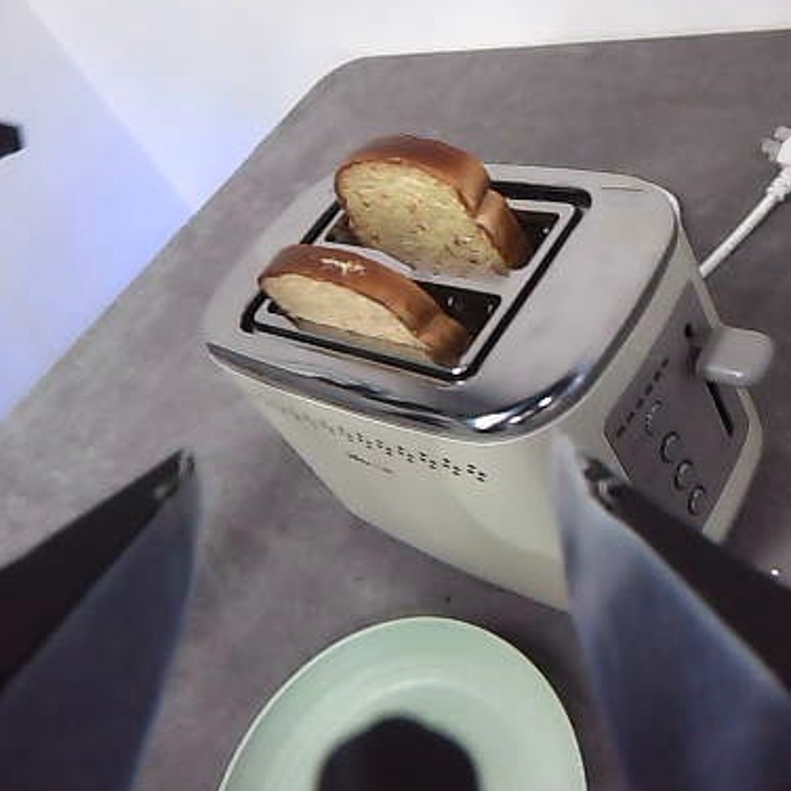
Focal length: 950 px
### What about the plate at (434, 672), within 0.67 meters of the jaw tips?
Yes.

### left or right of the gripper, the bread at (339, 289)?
left

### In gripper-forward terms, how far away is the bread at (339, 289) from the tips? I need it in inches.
11

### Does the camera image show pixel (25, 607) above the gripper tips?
No.

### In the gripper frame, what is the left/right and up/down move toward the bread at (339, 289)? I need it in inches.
left by 1; down by 3

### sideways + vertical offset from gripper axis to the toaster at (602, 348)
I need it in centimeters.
right by 9; down by 8

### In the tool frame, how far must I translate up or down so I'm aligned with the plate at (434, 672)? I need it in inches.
down by 12

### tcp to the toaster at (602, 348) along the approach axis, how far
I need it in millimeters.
225

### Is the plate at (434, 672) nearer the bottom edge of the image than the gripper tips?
Yes.

